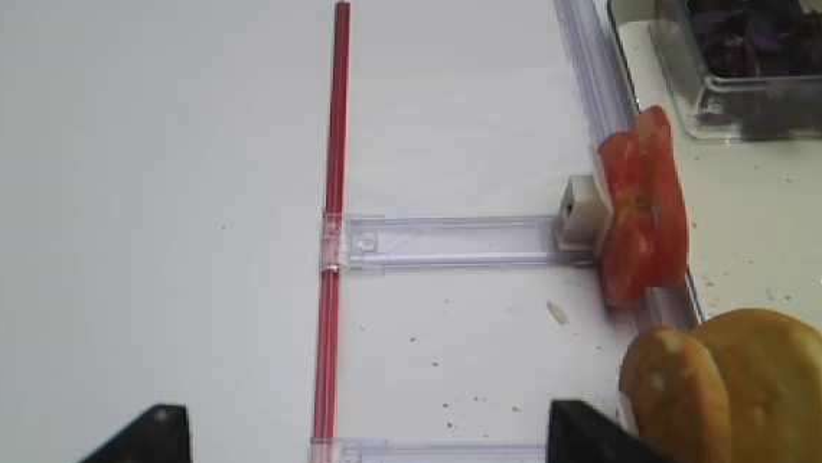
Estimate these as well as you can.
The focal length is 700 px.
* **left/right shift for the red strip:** Left: 1.8 cm.
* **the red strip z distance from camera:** 38.2 cm.
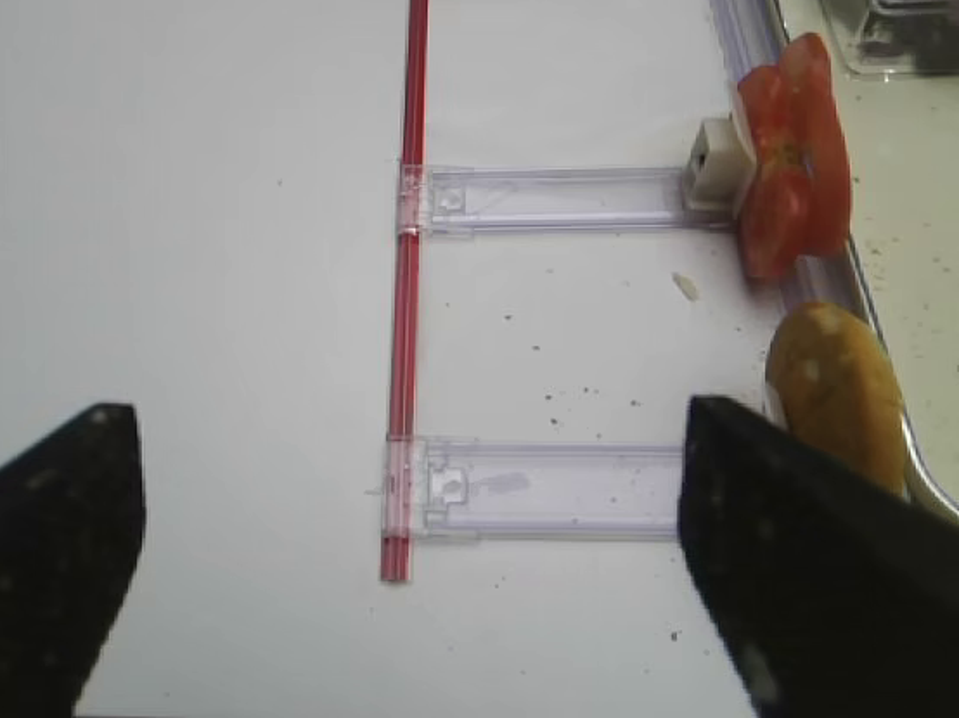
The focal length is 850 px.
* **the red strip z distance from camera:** 35.9 cm.
